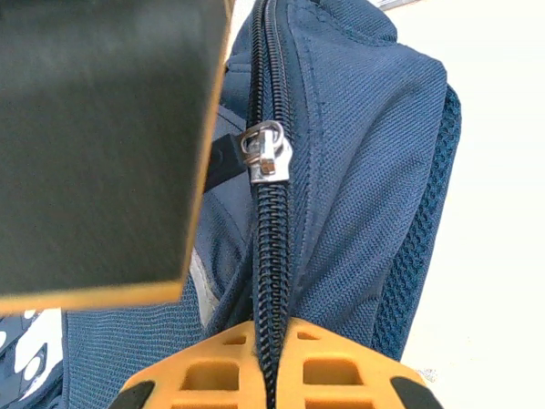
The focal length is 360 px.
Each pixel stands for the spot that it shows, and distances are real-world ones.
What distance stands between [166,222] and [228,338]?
44 mm

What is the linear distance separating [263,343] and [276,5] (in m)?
0.09

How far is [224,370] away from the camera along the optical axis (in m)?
0.07

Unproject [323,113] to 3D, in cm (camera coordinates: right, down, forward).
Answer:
(1.4, -2.4, 9.5)

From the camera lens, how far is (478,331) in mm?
163

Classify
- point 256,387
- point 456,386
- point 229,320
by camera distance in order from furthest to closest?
point 456,386 > point 229,320 > point 256,387

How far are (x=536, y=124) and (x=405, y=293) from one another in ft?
0.50

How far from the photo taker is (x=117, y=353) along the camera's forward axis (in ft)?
0.43

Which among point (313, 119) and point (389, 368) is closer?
point (389, 368)

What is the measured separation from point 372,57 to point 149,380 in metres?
0.11

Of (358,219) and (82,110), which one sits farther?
(358,219)

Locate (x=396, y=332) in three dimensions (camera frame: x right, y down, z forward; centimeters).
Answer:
(3.9, 4.0, 11.2)

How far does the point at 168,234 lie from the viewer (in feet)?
0.15

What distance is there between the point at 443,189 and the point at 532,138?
116 millimetres

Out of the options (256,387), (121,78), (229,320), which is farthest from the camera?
(229,320)

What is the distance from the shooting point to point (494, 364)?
0.15 meters

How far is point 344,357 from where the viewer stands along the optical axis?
0.07m

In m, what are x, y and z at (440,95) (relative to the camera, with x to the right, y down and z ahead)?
(0.056, -0.036, 0.119)

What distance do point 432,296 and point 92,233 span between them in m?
0.18

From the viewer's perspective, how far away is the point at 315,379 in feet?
0.24

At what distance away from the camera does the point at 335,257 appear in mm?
98

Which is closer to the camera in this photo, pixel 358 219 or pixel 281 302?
pixel 281 302

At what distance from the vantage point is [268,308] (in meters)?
0.07
